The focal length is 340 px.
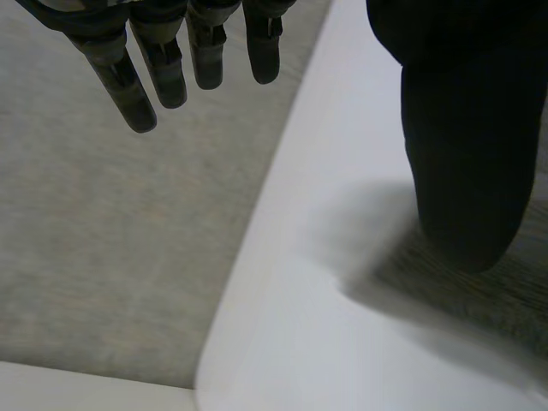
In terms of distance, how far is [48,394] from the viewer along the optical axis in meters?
0.425

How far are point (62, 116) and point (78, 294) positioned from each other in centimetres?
25.8

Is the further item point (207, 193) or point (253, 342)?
point (207, 193)

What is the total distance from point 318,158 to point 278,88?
0.206 meters

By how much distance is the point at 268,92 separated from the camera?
1.870ft

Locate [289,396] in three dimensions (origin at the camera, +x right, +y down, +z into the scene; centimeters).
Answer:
(1.4, 18.1, 32.0)

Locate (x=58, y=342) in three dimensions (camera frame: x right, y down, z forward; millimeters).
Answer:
(-317, 198, 489)

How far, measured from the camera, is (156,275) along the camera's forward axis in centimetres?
53.1

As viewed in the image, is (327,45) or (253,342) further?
(327,45)

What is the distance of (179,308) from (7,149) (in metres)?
0.333

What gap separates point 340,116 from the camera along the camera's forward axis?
420 millimetres

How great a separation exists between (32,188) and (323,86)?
0.435 meters

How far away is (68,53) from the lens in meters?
0.462

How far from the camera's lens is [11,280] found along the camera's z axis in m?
0.462

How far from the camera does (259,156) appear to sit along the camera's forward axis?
0.574m

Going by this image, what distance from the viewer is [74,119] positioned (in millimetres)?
472

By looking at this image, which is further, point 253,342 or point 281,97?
point 281,97

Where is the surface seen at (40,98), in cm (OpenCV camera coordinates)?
(-32.1, -15.1, 45.6)

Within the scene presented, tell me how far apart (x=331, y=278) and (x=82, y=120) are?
1.346 feet

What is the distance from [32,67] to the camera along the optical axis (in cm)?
45.0

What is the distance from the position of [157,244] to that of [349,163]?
327mm
